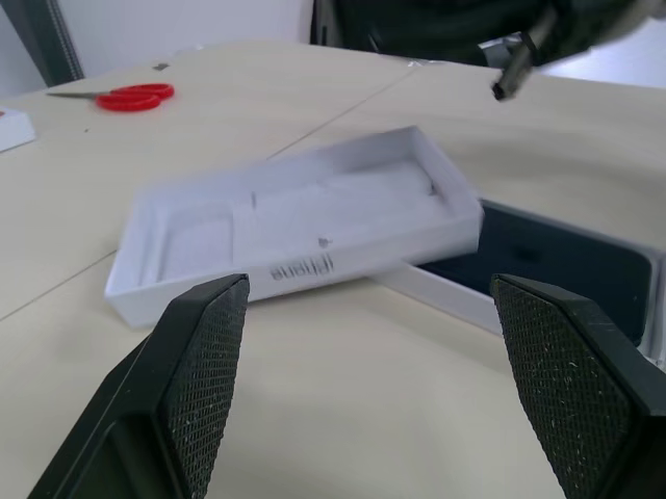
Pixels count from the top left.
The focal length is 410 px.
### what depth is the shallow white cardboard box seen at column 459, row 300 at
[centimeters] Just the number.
20.8

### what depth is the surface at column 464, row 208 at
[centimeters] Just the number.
23.2

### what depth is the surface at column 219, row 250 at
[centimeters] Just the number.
25.1

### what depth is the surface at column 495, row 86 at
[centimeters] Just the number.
21.0

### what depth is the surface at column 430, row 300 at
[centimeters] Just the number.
21.9

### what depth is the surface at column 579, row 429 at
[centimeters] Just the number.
6.7

